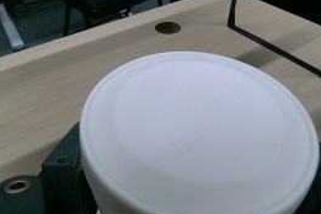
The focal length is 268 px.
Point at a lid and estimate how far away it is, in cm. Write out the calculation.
Location: (200, 140)
Edge pixels: (81, 160), (319, 160)
Size in the image = 319 - 81 = 238 px
Actual size ~ 6.0 cm
Distance = focal length * actual size / size in the image = 268 * 6.0 / 238 = 6.8 cm
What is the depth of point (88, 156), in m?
0.065
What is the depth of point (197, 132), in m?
0.071
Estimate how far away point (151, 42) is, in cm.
47.3
